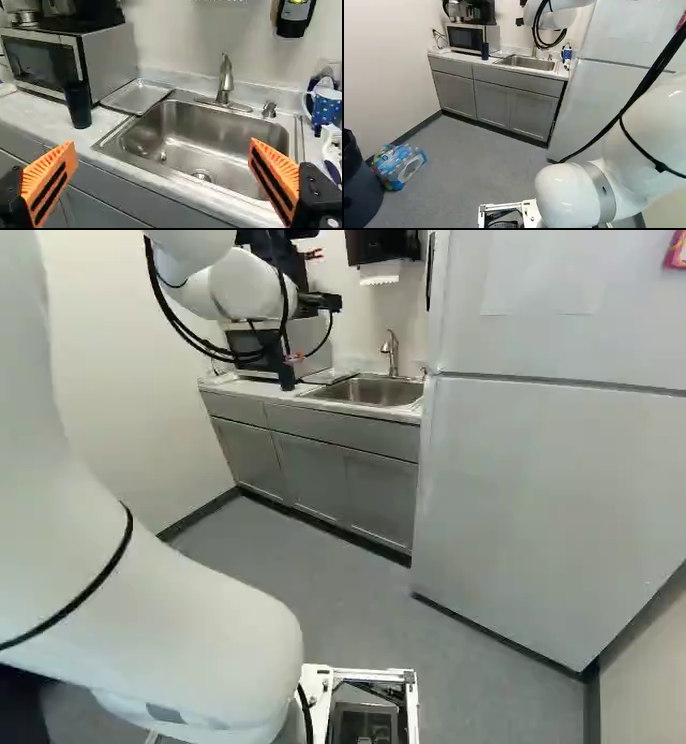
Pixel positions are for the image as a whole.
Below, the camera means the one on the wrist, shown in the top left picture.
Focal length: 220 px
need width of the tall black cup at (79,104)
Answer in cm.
8.3 centimetres
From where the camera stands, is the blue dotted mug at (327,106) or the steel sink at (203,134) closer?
The blue dotted mug
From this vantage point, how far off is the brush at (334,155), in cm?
65.9 centimetres
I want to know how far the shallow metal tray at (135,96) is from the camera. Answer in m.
1.078 metres
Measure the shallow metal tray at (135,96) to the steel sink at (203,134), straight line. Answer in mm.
367 millimetres
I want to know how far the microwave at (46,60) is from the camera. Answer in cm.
92.2 centimetres
